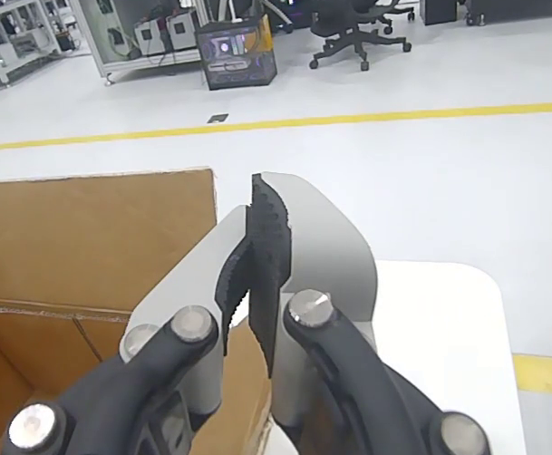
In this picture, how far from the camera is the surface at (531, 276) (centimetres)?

About 130.6 cm.

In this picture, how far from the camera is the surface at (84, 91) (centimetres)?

About 373.5 cm.

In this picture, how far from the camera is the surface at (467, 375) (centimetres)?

About 45.1 cm.

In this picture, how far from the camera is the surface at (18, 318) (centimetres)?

About 40.8 cm.

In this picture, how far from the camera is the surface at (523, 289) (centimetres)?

About 127.3 cm.

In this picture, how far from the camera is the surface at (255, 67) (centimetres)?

About 299.9 cm.

